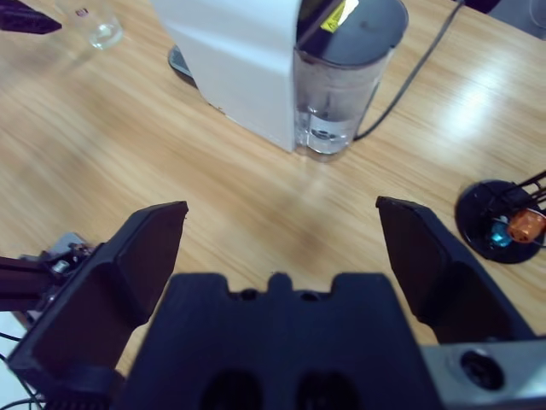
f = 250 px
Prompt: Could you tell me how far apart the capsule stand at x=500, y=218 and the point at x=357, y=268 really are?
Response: around 172 millimeters

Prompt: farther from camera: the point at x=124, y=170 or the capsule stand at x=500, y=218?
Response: the point at x=124, y=170

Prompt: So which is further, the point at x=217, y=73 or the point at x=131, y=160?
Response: the point at x=131, y=160

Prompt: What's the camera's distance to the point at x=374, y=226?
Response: around 333 millimeters

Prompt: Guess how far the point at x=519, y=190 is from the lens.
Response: around 324 millimeters

